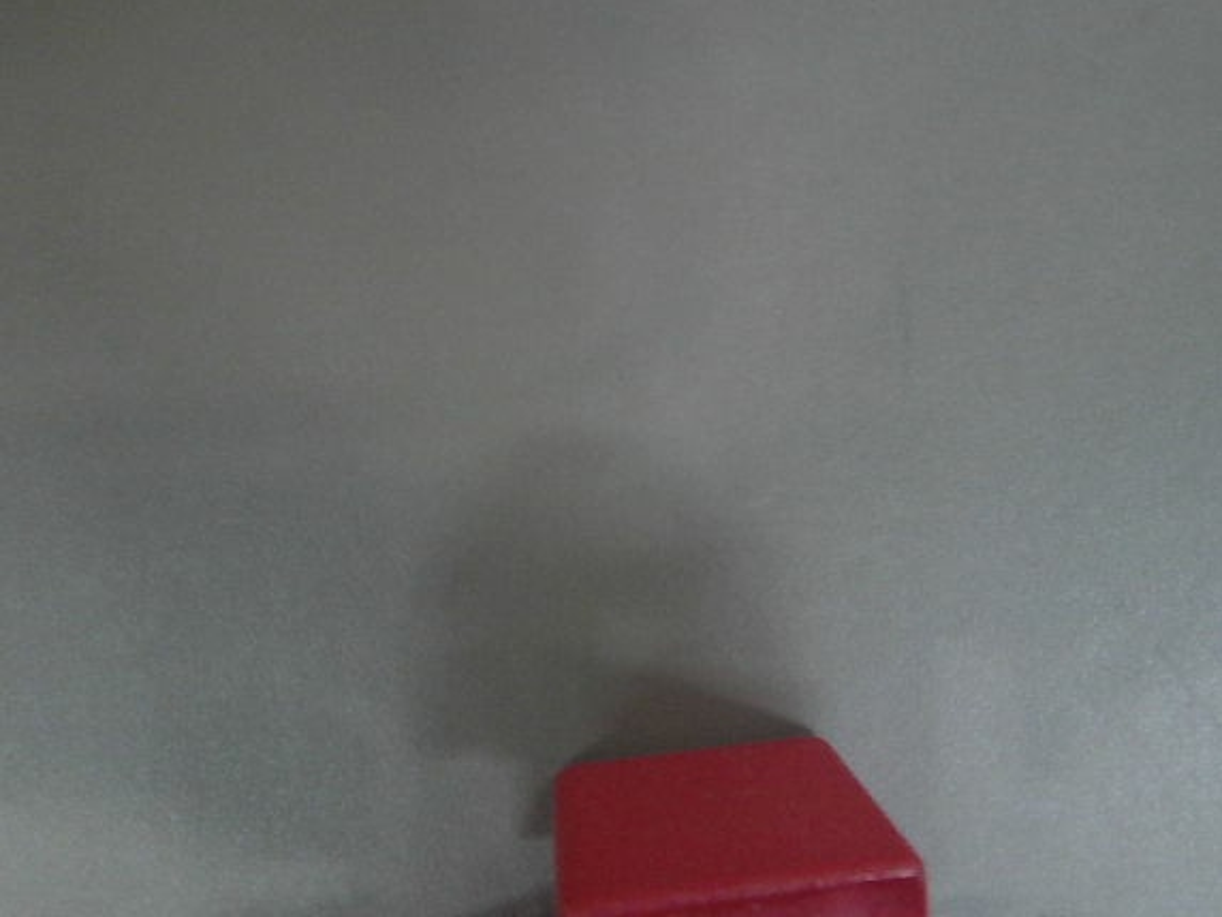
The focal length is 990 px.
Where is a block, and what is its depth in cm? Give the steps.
Location: (727, 843)
Endpoints: (554, 827), (896, 827)
Size in pixels = 896 - 554 = 342 px
Physical size ≈ 5.0 cm
Distance from the camera = focal length × physical size / size in pixels = 990 × 5.0 / 342 = 14.5 cm
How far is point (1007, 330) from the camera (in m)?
0.19
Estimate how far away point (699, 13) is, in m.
0.18
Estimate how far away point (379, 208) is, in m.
0.17
